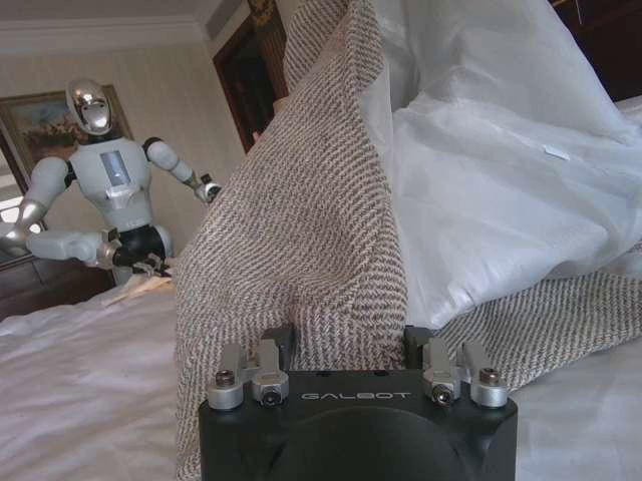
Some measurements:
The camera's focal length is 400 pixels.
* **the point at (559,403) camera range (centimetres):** 25.7
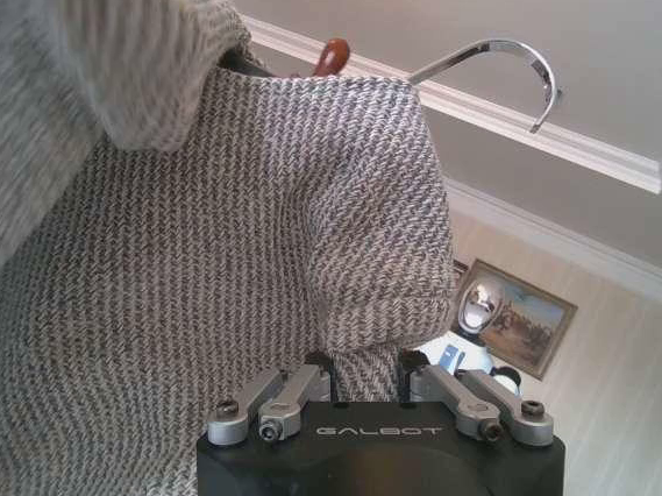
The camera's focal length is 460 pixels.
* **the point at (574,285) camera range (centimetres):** 335.8
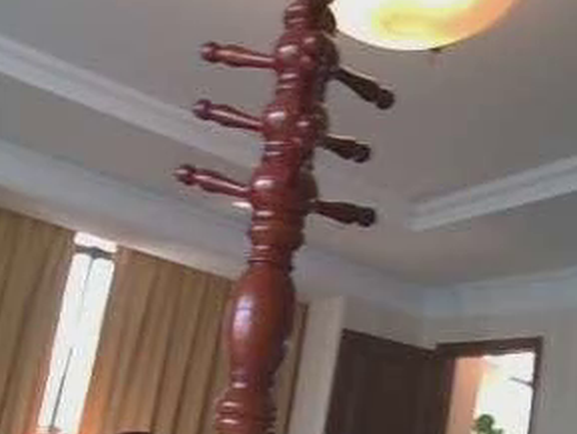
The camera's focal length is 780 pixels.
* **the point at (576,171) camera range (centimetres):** 367.9
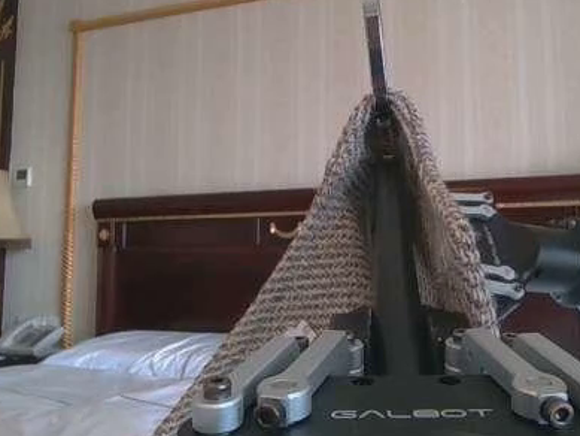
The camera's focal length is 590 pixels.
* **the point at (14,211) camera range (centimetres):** 263.0
